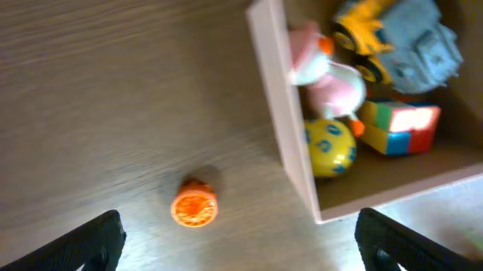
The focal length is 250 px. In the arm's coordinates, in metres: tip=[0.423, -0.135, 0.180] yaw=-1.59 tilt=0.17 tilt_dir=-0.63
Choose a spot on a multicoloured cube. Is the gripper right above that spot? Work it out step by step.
Multicoloured cube: at (400, 123)
Where the gripper would land: (225, 113)
Offset right in the image: about 0.171 m
Offset up in the image: about 0.000 m
Image right, in the arm's axes = (cos(yaw), sin(yaw)) = (cos(-1.59), sin(-1.59)) = (-0.019, -1.000)
Image up, in the arm's axes = (-sin(yaw), cos(yaw)) = (1.000, -0.019)
Move = offset right * image right + offset up * image up = 0.171 * (-0.019, -1.000) + 0.000 * (1.000, -0.019) = (-0.003, -0.171) m
Goal = tip + move = (0.423, -0.135) + (-0.003, -0.171) = (0.420, -0.306) m
Distance to move = sqrt((-0.003)^2 + (-0.171)^2) = 0.171 m
Lined up (within 0.02 m)? 0.171 >= 0.02, so no
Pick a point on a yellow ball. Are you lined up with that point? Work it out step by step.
Yellow ball: at (330, 141)
Where the gripper would land: (225, 113)
Offset right in the image: about 0.098 m
Offset up in the image: about -0.015 m
Image right, in the arm's axes = (cos(yaw), sin(yaw)) = (cos(-1.59), sin(-1.59)) = (-0.019, -1.000)
Image up, in the arm's axes = (-sin(yaw), cos(yaw)) = (1.000, -0.019)
Move = offset right * image right + offset up * image up = 0.098 * (-0.019, -1.000) + (-0.015) * (1.000, -0.019) = (-0.017, -0.098) m
Goal = tip + move = (0.423, -0.135) + (-0.017, -0.098) = (0.406, -0.233) m
Distance to move = sqrt((-0.017)^2 + (-0.098)^2) = 0.099 m
Lined up (within 0.02 m)? 0.099 >= 0.02, so no
